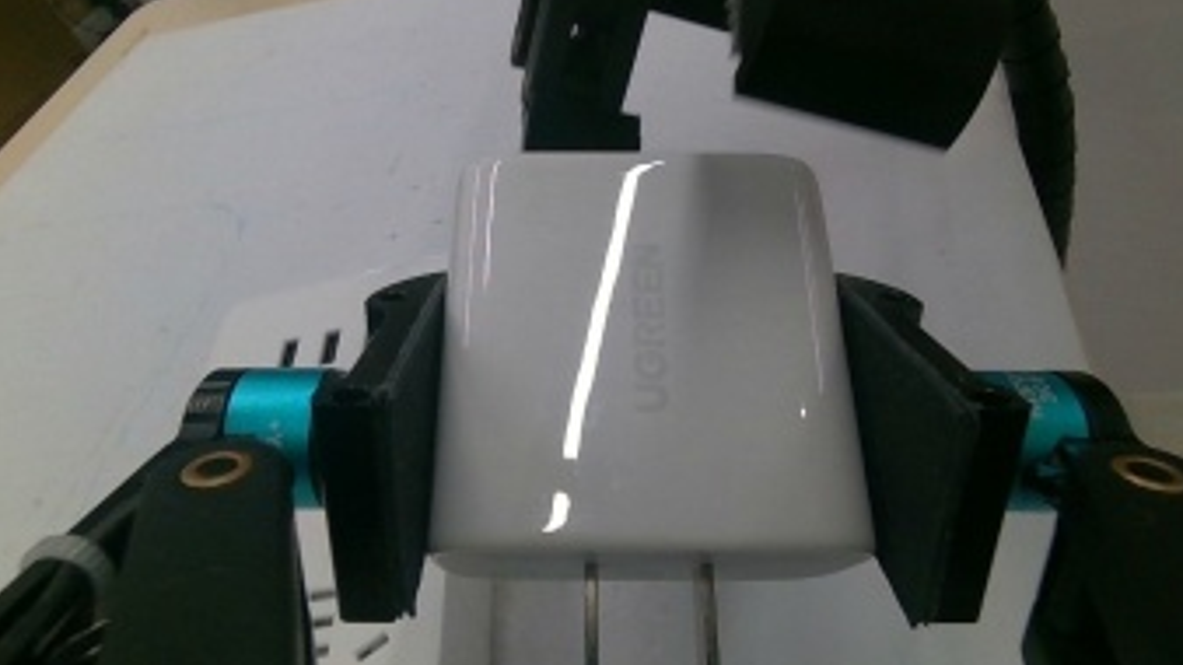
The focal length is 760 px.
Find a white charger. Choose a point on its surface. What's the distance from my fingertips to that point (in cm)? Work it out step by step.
Where the fingertips would meet: at (632, 375), depth ≈ 11.4 cm
White charger: at (652, 446), depth ≈ 7.3 cm
Forward = object depth - fingertip depth = 7.3 - 11.4 = -4.1 cm
Right of the fingertips ≈ -0.1 cm
Down from the fingertips ≈ 0.4 cm
Straight-line distance = √(forward² + right² + down²) = √((-4.1)² + (-0.1)² + 0.4²) = 4.1 cm
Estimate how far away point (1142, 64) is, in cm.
95.8
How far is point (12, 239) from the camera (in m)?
0.39
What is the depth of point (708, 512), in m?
0.07
